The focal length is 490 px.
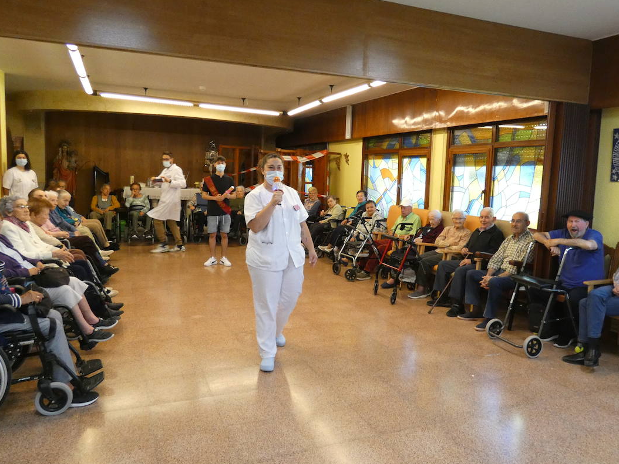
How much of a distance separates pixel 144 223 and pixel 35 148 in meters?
2.96

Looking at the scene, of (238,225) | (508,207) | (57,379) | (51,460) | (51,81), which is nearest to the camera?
(51,460)

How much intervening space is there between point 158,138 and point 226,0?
932 cm

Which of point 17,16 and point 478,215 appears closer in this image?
point 17,16

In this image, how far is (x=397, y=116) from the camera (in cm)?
829

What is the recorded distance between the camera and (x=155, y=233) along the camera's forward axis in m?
10.2

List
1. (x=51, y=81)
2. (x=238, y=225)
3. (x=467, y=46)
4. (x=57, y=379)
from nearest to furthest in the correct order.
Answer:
(x=57, y=379)
(x=467, y=46)
(x=51, y=81)
(x=238, y=225)

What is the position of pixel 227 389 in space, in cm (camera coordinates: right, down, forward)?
(-54, 104, 326)

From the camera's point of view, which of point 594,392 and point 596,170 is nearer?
point 594,392

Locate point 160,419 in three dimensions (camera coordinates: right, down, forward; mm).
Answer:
(-857, 1084, 2857)

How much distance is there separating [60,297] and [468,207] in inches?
218

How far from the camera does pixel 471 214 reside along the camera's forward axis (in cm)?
709

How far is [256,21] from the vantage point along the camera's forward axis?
11.8 feet

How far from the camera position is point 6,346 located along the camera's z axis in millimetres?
2741

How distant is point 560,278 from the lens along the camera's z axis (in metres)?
4.50

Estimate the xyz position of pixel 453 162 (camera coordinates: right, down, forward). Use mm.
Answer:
(2187, -1064, 7347)

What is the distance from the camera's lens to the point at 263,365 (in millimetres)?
3538

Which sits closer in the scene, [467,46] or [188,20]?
[188,20]

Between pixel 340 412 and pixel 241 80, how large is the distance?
670cm

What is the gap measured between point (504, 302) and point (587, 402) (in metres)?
2.28

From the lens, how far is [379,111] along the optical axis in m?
8.88

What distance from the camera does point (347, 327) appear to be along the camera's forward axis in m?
4.63

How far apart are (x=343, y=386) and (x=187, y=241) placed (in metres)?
7.25
